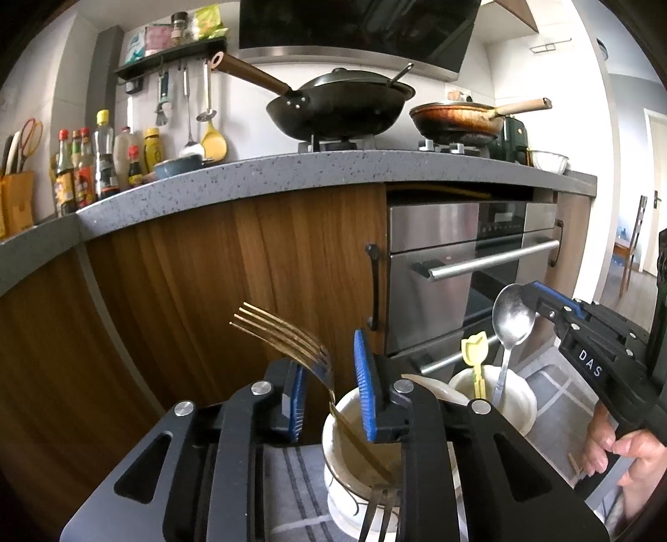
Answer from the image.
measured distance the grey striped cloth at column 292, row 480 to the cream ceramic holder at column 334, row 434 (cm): 16.1
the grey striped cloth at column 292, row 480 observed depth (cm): 20.1
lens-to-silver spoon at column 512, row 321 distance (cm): 17.1
